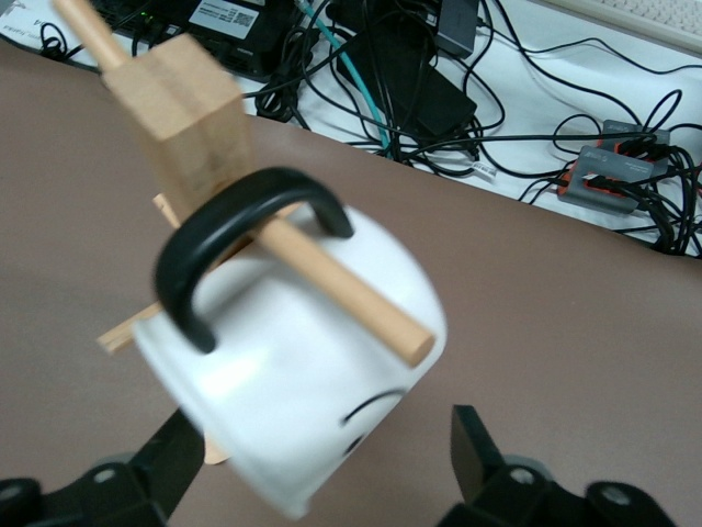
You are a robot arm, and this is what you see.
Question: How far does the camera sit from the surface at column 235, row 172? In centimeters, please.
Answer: 12.6

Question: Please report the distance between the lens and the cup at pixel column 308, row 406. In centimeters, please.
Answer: 12.7

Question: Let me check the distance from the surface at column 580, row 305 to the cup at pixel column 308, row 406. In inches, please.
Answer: 17.6

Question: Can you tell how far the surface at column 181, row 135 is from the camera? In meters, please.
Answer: 0.103

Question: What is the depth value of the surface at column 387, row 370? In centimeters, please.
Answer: 13.7

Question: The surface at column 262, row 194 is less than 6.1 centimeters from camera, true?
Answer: No.

